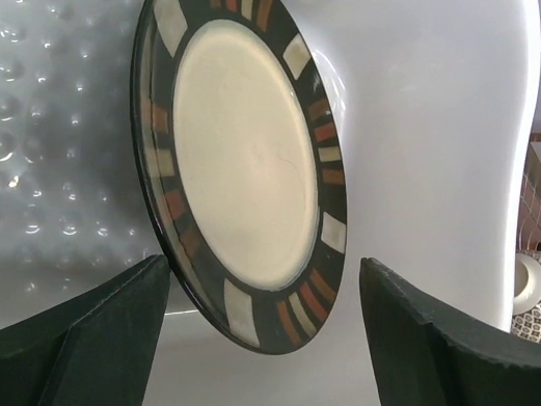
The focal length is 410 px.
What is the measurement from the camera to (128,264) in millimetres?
237

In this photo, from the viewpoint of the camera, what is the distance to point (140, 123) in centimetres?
11.6

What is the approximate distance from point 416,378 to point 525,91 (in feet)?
0.794

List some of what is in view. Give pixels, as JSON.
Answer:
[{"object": "plate", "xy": [243, 152]}]

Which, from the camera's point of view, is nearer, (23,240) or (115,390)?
(115,390)

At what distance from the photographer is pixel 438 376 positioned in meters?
0.074

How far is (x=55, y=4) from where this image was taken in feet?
0.664

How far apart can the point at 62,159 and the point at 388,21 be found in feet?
0.733

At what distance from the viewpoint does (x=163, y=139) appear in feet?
0.413

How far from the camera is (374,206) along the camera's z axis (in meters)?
0.321

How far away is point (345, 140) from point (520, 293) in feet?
0.882

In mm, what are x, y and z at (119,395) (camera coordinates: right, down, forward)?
(-38, 49, 105)

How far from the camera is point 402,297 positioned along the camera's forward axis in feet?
0.329

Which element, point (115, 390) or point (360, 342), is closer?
point (115, 390)

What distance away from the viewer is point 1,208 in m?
0.196

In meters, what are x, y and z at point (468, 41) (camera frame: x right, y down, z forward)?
(0.130, -0.106, 0.257)

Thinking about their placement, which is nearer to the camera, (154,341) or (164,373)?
(154,341)

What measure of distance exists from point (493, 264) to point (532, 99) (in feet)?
0.366
